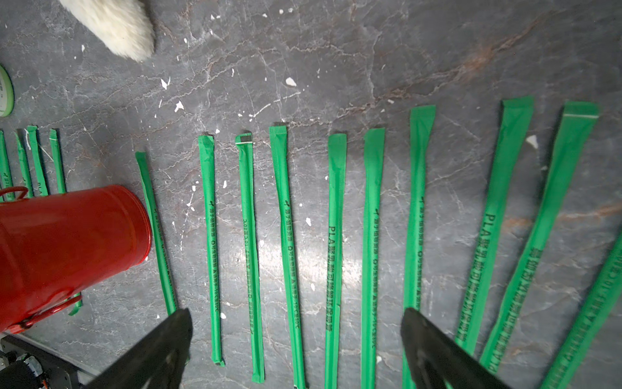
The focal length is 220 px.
1. how far ahead along the gripper direction is the red can @ 74,237
Measure in mm. Use a full sentence.
Depth-wise, along the approach, the red can @ 74,237 lies in front of the fingers by 83 millimetres.
2. need to line the fingers up with the red can @ 74,237, which way, left or right? Use a full sentence.
With respect to the fingers, the red can @ 74,237 is located on the left.
